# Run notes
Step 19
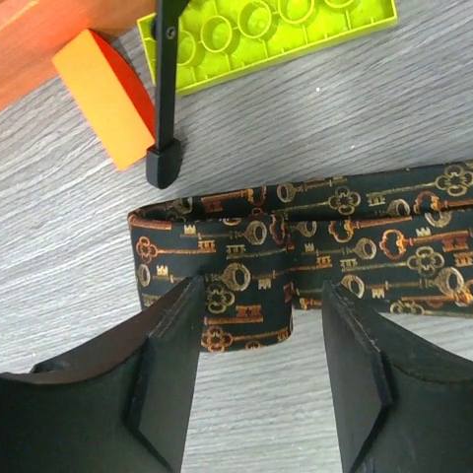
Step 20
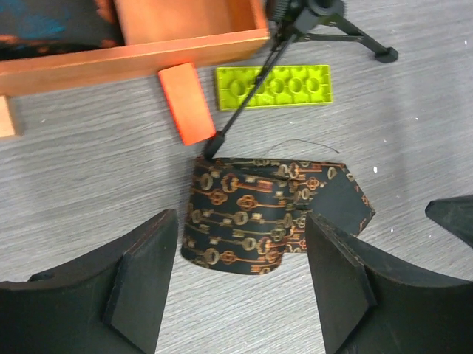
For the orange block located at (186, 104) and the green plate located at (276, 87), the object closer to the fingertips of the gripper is the orange block.
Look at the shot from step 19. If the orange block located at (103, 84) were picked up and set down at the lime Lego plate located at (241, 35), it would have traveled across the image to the right.
